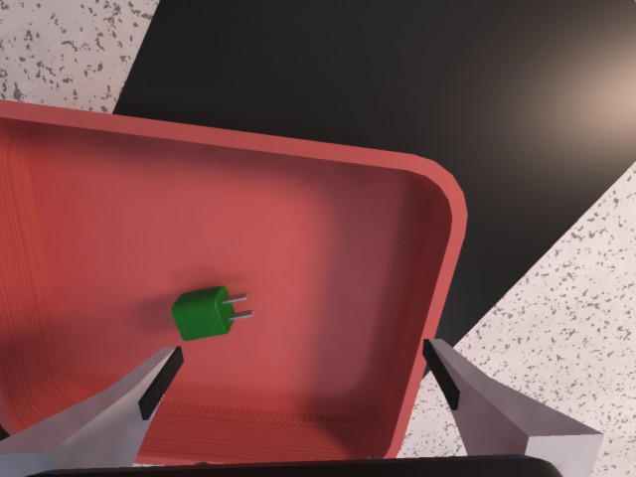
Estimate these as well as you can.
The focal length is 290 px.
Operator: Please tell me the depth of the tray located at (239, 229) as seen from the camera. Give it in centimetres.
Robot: Approximately 18.5 cm.
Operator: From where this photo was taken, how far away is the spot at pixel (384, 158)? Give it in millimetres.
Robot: Estimated at 132 mm.
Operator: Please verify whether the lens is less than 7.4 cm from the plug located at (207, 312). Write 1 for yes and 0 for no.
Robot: 0
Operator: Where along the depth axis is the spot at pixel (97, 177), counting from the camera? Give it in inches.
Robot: Around 6.8 in.
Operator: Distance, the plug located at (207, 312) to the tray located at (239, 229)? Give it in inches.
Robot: Roughly 2.2 in.
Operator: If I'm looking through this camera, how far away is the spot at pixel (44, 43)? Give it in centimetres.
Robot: The depth is 15.5 cm.
